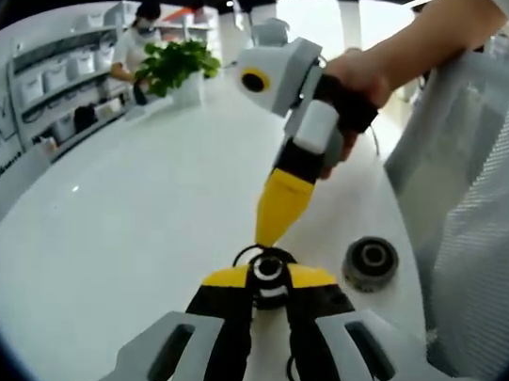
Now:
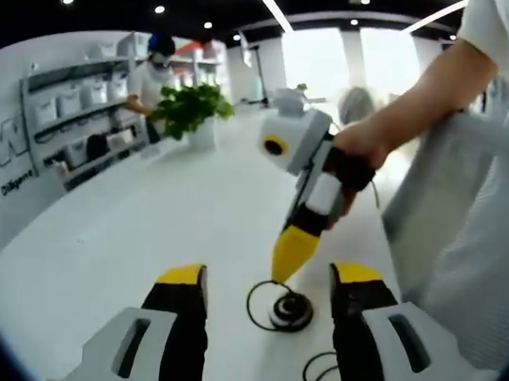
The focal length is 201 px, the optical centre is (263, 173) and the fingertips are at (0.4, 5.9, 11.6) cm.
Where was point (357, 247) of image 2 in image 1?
[359, 201]
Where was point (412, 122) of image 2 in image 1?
[419, 54]
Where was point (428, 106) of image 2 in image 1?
[435, 41]
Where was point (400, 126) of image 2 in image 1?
[405, 57]
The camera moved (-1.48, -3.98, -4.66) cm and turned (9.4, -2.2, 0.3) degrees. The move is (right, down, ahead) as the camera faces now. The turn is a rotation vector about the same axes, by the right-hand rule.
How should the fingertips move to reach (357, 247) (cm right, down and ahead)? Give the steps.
Same point in image 1: (359, 201)
Lens distortion: too large to triangulate
Depth ≈ 23.3 cm
Right of the camera ≈ 12.6 cm
Down from the camera ≈ 10.0 cm
Offset = (right, down, depth) − fingertips = (12.6, 10.0, 23.3) − (0.4, 5.9, 11.6) = (12.2, 4.1, 11.7) cm
Would closing now pinch that exact spot? no
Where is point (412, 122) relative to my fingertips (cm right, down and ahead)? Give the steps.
Same point in image 1: (419, 54)
Lens distortion: too large to triangulate
Depth ≈ 19.2 cm
Right of the camera ≈ 18.4 cm
Down from the camera ≈ -6.2 cm
Offset = (right, down, depth) − fingertips = (18.4, -6.2, 19.2) − (0.4, 5.9, 11.6) = (18.0, -12.1, 7.6) cm
Would closing now pinch that exact spot? no
